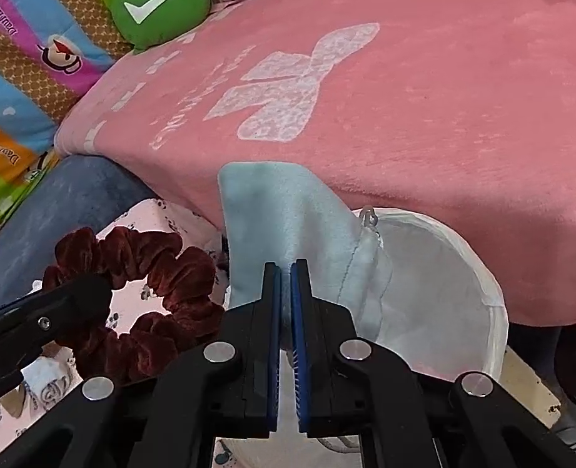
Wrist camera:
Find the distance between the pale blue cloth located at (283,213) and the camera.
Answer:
14.2cm
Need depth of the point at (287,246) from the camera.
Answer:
13.8cm
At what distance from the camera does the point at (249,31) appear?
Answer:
76.5cm
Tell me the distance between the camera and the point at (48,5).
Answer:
88.4cm
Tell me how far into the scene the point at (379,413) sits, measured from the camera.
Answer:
6.6cm
